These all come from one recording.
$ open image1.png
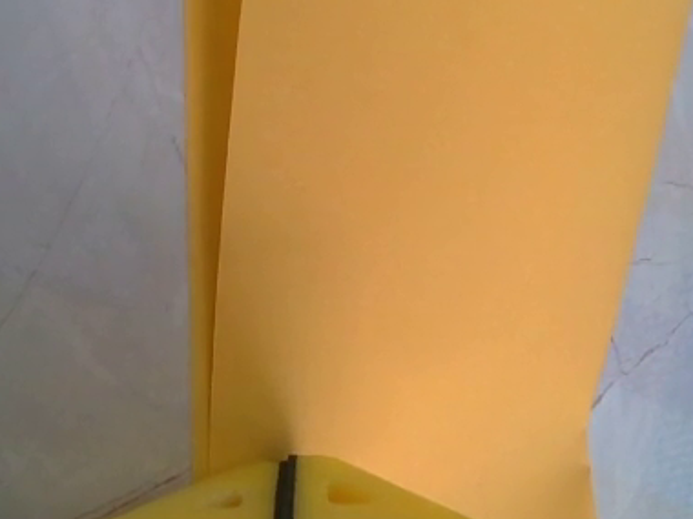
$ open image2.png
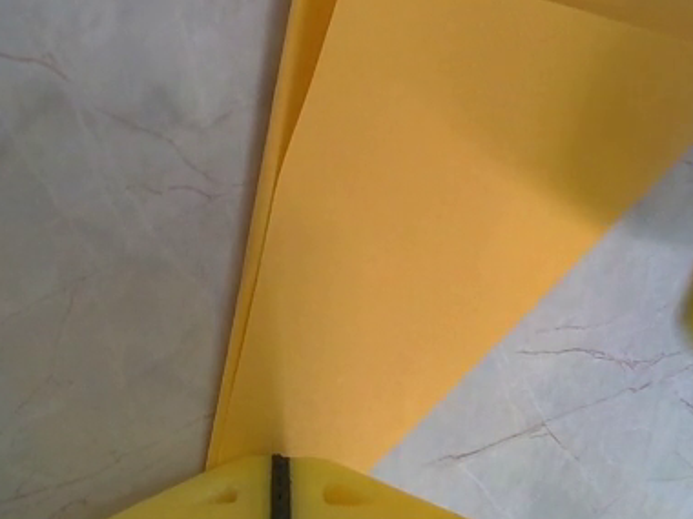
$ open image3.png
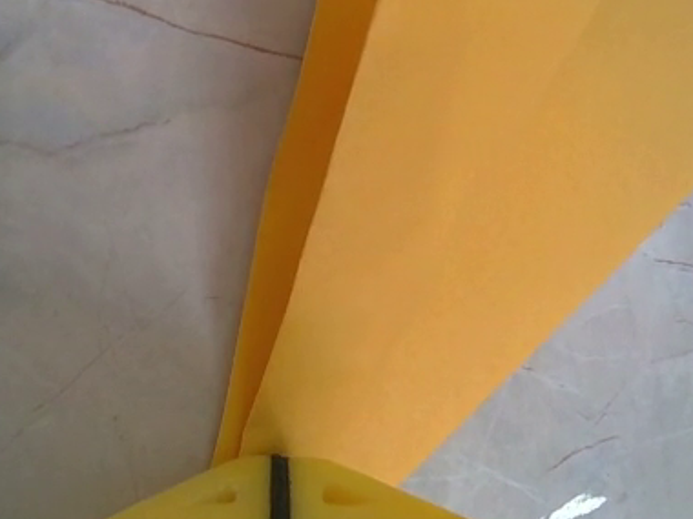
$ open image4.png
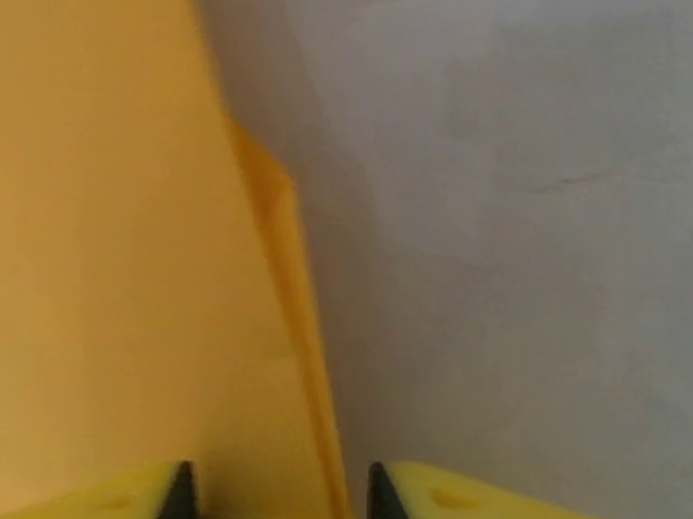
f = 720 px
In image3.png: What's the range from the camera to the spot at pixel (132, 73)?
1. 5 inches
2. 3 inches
2
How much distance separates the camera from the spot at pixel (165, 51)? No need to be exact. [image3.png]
3 inches.
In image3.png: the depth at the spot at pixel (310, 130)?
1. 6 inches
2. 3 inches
2
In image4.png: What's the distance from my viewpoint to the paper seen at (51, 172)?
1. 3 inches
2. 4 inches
2
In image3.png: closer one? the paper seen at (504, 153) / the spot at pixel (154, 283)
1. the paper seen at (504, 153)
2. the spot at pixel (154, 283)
2
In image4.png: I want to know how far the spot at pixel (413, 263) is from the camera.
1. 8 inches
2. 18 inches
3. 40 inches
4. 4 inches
4
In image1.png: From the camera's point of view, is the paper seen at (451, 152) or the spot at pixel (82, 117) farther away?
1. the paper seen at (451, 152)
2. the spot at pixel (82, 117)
1
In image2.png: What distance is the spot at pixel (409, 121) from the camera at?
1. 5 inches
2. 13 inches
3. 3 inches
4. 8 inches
3
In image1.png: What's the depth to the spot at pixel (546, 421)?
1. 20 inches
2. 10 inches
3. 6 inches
3
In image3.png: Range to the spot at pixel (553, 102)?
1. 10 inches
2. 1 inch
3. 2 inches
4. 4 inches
4
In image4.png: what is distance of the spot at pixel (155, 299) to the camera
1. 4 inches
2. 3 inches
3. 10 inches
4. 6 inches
1
